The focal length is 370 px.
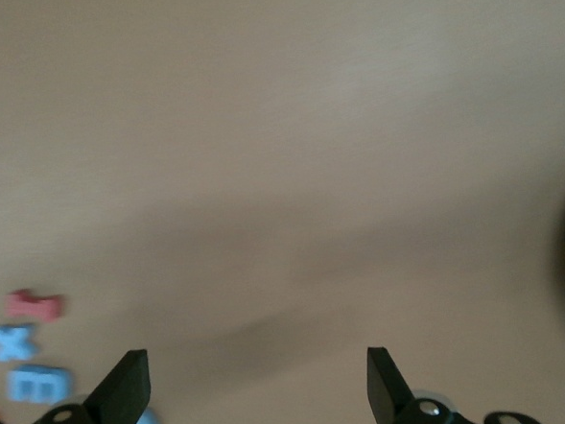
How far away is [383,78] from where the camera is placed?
234 mm

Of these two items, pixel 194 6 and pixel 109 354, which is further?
pixel 109 354

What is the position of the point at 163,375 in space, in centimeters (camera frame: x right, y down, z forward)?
(-8.5, 11.8, 26.3)

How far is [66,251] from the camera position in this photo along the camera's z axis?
250 millimetres

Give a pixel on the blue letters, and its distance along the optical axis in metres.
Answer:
[37,382], 0.255 metres

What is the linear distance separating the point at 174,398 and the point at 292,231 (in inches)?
5.92

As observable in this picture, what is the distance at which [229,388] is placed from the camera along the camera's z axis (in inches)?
10.39

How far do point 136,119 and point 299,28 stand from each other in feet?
0.385

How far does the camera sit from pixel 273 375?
26.2cm

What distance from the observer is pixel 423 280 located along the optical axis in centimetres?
25.3

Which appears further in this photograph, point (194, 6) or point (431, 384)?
point (431, 384)

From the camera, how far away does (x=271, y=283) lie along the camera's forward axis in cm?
25.3

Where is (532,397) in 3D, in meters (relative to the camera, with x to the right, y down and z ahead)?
(0.182, 0.135, 0.264)

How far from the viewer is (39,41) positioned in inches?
9.10

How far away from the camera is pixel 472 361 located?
10.27 inches

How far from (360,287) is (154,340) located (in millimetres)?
149

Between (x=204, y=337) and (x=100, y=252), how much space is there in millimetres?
92
